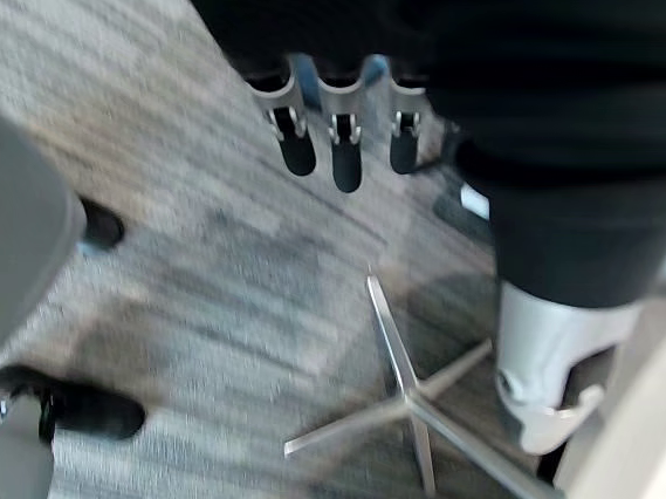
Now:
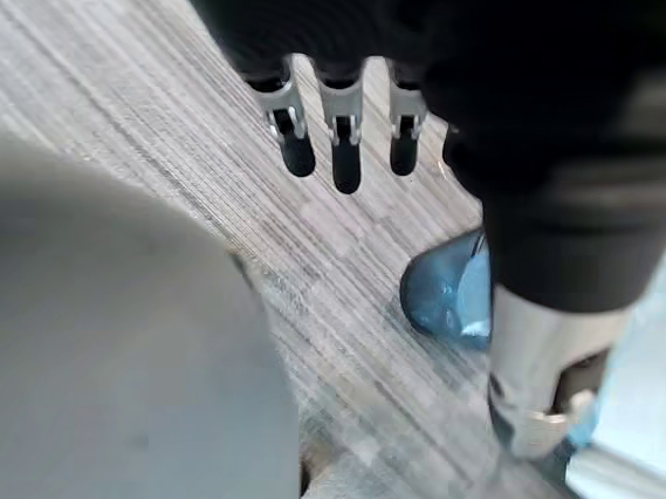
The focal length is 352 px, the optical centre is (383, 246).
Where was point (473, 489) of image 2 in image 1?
[377, 241]
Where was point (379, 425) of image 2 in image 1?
[261, 189]
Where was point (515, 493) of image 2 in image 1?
[422, 244]
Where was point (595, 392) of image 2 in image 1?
on the gripper
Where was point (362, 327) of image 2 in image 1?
[215, 89]
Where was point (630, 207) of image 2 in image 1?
on the gripper
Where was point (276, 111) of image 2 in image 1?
on the gripper
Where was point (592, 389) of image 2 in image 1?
on the gripper
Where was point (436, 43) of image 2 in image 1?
on the gripper
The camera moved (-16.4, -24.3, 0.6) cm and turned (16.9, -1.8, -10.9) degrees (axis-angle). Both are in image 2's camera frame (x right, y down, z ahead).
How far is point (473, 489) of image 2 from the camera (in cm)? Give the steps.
Same point in image 1: (377, 241)
Lens distortion: small
Without the rotation = (377, 241) rotated by (-16.9, 1.8, 10.9) degrees = (379, 347)
Parallax in y = 347 - 489 = -142 px
Pixels from centre = 347 - 246 = 101 px
Depth = (focal length * move down - pixels from centre * move ahead) / parallax = (352 * (-24.3) - 101 * 0.6) / (-142) = (-8553.6 - 60.6) / (-142) = -8614.2 / (-142) = 60.7 cm
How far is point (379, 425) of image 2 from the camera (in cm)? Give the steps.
Same point in image 1: (261, 189)
Lens distortion: small
Without the rotation = (261, 189) rotated by (-16.9, 1.8, 10.9) degrees = (278, 272)
Parallax in y = 272 - 425 = -153 px
Pixels from centre = 272 - 246 = 26 px
Depth = (focal length * move down - pixels from centre * move ahead) / parallax = (352 * (-24.3) - 26 * 0.6) / (-153) = (-8553.6 - 15.6) / (-153) = -8569.2 / (-153) = 56.0 cm
